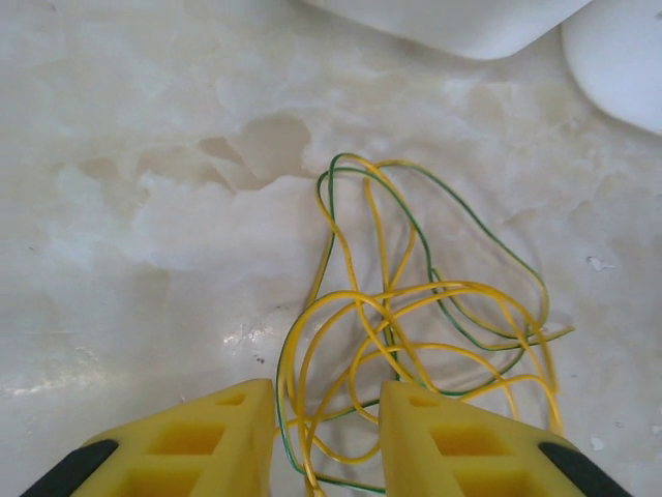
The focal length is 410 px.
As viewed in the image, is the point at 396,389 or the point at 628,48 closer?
the point at 396,389

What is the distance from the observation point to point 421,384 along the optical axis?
0.473 feet

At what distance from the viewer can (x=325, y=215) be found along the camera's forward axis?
0.145 metres

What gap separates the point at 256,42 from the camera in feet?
0.490

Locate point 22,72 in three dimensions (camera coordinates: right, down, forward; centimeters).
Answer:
(-9.0, -5.4, 12.0)

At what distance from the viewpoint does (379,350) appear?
140 millimetres

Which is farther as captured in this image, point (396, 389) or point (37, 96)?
point (37, 96)

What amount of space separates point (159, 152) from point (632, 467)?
224mm

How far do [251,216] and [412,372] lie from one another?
7.7 centimetres

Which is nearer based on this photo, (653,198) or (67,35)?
(67,35)

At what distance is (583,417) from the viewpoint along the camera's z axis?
0.547 feet

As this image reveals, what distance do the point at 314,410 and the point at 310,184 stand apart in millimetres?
76

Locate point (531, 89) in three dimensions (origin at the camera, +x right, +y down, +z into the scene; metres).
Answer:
(0.101, -0.079, 0.196)

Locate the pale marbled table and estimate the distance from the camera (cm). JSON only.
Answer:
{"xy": [124, 207], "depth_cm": 12.3}

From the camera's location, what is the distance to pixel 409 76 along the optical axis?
0.171 metres

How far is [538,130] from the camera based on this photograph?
7.56 inches

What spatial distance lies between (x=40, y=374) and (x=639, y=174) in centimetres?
27.4

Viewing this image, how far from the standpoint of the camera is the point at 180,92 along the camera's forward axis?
5.36 inches
